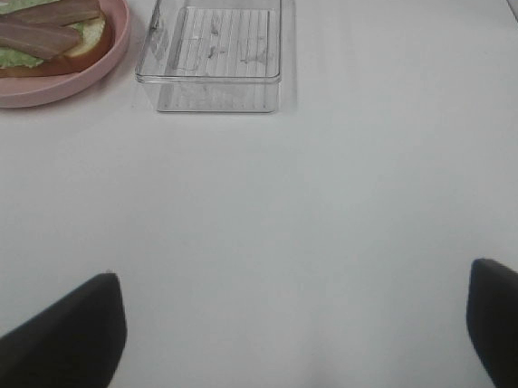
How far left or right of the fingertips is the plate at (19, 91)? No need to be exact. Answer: It's 26 centimeters to the left.
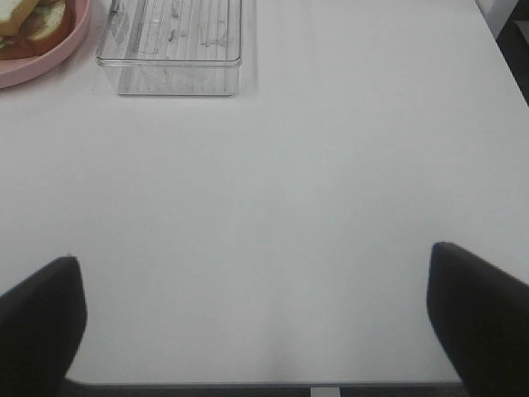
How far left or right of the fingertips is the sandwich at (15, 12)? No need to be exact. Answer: It's 22 centimeters to the left.
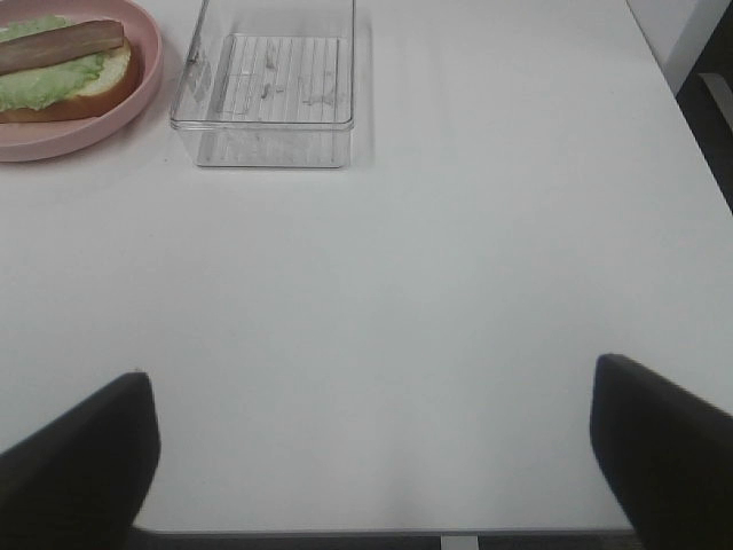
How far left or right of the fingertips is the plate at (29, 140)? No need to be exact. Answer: It's 26 centimeters to the left.
